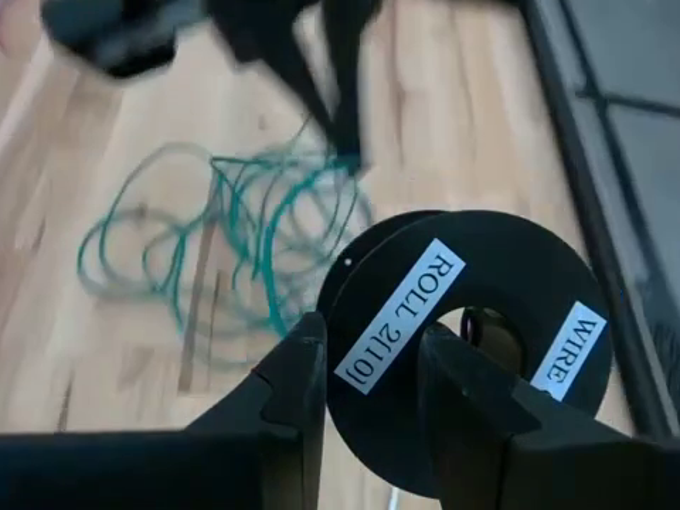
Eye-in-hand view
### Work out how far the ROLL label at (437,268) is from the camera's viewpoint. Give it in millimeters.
around 106 millimeters

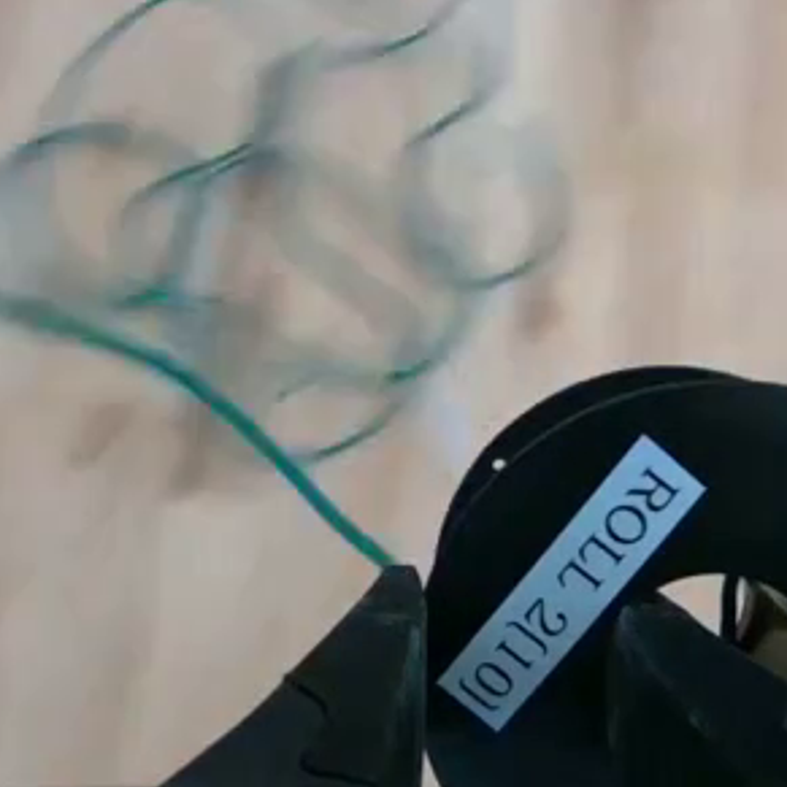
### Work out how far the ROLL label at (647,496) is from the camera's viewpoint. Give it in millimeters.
around 104 millimeters

